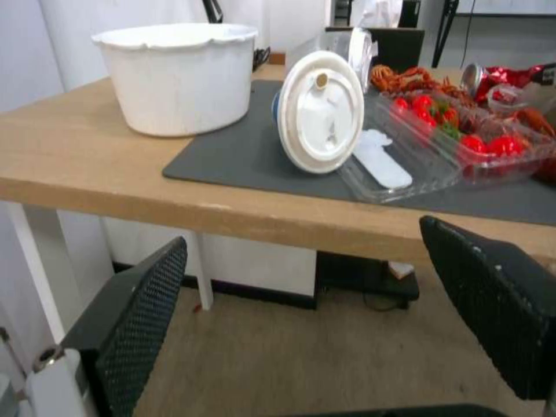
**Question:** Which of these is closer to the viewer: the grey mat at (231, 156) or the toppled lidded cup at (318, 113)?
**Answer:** The toppled lidded cup sits closer.

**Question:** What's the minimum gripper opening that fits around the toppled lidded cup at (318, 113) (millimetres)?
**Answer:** I'd put it at 88 millimetres.

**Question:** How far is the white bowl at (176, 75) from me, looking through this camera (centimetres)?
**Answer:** 33.6 centimetres from the camera.

